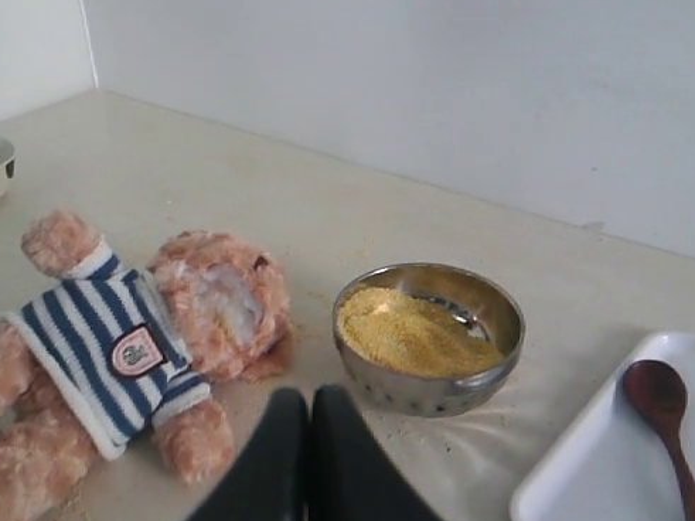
camera-to-spot at [440, 382] distance (cm)	46.0
which nearer the spot at [232, 520] vs the spot at [531, 211]	spot at [232, 520]
the spot at [531, 211] / the spot at [95, 235] distance (cm)	48.3
